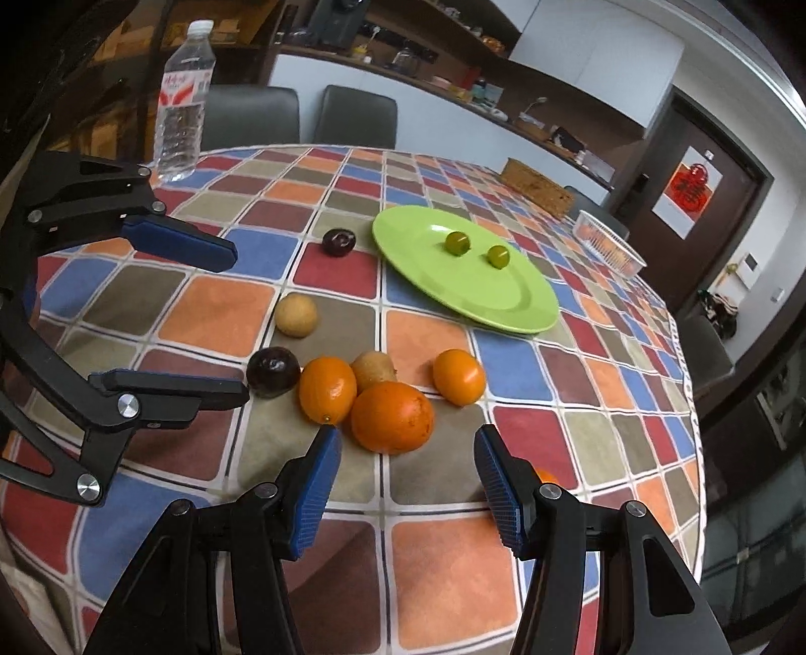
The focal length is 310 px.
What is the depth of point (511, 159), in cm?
85.0
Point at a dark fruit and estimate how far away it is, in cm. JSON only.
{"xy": [272, 369], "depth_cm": 14.1}
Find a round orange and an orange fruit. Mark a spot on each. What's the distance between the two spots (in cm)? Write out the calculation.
Round orange: pixel (460, 378), depth: about 18.5 cm
Orange fruit: pixel (393, 417), depth: about 13.7 cm
Gap in the image plane: about 4.0 cm
Depth gap = 18.5 - 13.7 = 4.8 cm
Straight-line distance = sqrt(gap in the image plane^2 + depth gap^2) = sqrt(4.0^2 + 4.8^2) = 6.2 cm
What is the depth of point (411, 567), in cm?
12.0
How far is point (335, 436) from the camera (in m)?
0.12
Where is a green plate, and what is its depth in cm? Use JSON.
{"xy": [513, 299], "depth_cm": 31.7}
